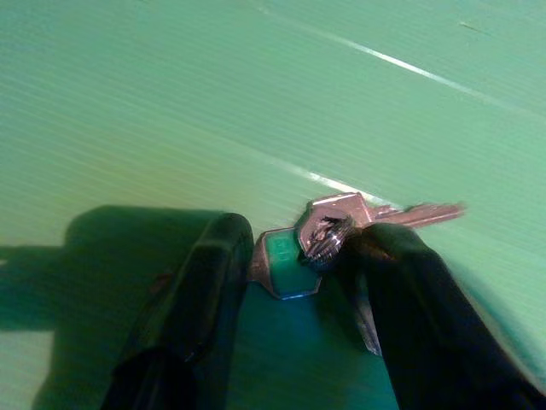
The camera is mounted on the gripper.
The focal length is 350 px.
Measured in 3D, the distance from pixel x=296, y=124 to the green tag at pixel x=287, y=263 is 4.4 centimetres.
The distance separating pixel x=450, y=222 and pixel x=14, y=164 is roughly 13.4 centimetres.
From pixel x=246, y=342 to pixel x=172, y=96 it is 7.9 centimetres.
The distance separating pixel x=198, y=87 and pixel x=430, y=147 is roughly 8.0 centimetres.
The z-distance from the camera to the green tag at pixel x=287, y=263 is 10.3 centimetres.
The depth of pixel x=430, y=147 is 11.6 centimetres.
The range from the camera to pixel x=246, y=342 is 8.3 centimetres.
